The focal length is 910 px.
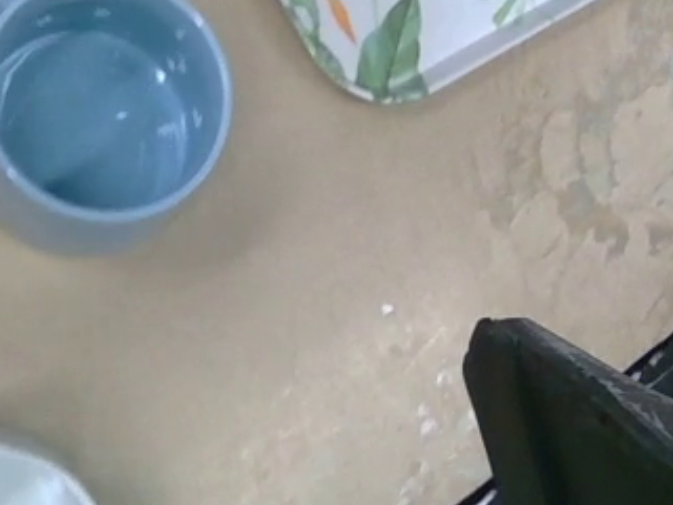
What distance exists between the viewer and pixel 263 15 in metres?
0.422

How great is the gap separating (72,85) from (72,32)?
0.022m

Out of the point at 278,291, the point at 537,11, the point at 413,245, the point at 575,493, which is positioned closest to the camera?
the point at 575,493

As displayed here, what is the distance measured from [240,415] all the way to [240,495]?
0.113 feet

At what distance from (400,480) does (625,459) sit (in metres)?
0.337

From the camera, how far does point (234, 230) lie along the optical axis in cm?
41.0

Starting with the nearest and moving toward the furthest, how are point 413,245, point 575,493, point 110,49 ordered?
point 575,493 < point 110,49 < point 413,245

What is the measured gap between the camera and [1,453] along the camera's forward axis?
0.289 m

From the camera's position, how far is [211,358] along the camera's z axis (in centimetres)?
40.2

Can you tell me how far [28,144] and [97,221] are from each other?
0.088 metres

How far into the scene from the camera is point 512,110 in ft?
1.546

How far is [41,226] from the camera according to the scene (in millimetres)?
325

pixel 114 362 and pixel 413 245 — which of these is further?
pixel 413 245

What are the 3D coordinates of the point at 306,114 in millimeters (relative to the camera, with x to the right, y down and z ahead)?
(-15, -66, 427)

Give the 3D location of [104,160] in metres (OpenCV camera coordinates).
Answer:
(-0.101, -0.040, 0.383)

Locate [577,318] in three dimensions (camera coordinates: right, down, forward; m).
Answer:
(0.122, 0.033, 0.477)

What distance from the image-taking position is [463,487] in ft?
1.460

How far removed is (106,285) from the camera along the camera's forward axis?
0.386m

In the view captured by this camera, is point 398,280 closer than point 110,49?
No

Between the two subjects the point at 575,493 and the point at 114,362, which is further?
the point at 114,362

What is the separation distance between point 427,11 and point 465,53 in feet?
0.094

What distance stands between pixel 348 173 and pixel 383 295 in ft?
0.198

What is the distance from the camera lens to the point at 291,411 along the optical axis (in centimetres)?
41.5
